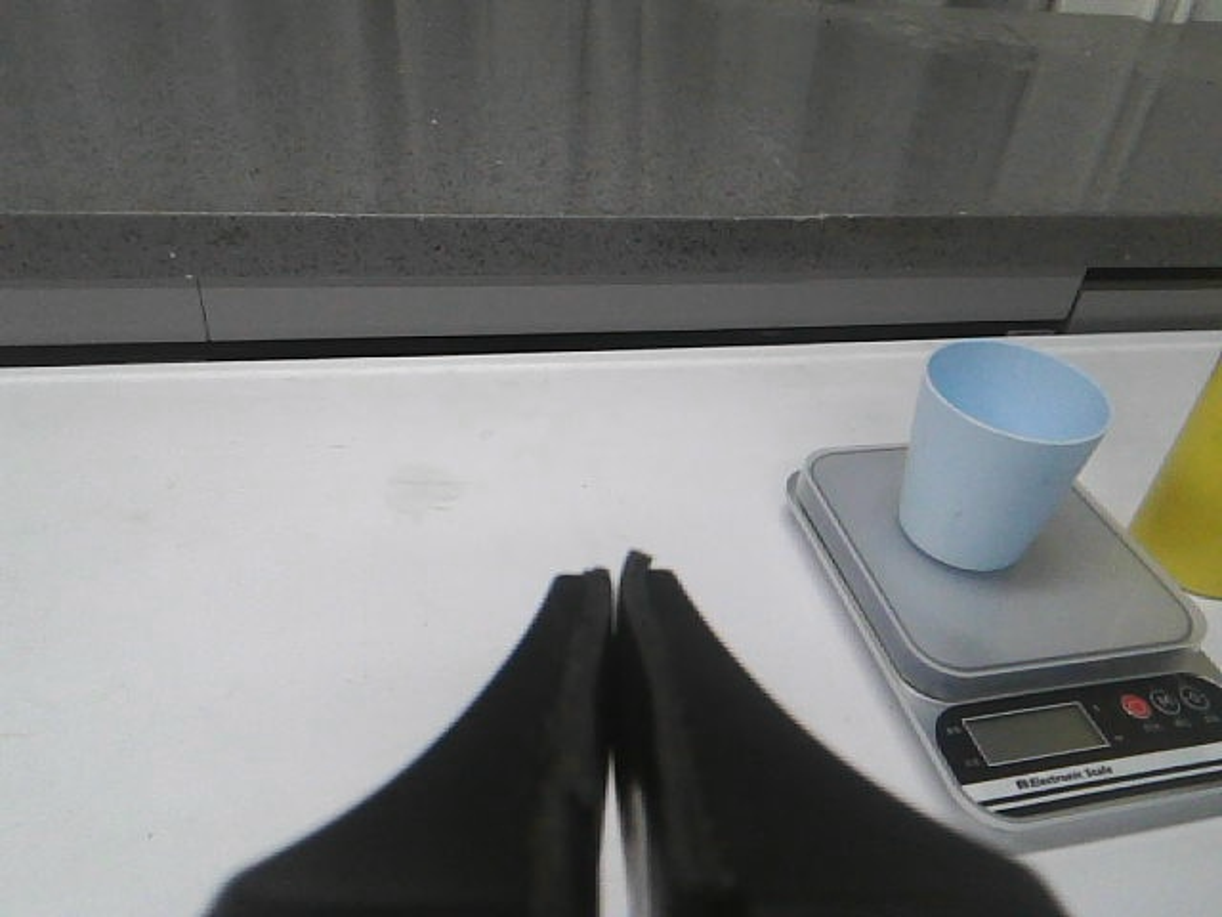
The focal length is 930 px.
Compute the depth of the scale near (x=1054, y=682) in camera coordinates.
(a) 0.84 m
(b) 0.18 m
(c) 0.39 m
c
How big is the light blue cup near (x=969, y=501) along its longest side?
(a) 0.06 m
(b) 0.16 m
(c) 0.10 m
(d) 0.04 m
c
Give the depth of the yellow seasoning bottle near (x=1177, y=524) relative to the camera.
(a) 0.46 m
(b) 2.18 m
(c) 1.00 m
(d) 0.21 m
a
